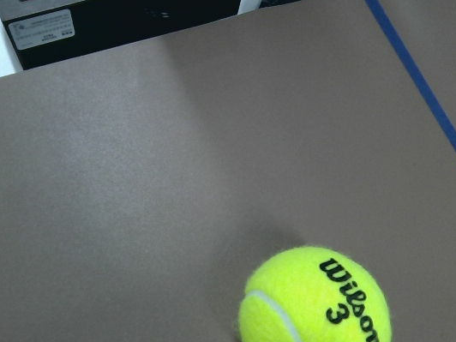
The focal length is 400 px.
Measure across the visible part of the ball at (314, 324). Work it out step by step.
Actual span: about 6.8 cm
Edge pixels: (238, 324), (390, 324)
Span in the image = 390 - 238 = 152 px
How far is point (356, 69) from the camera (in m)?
0.294
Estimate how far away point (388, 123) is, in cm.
27.9
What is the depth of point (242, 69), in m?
0.279
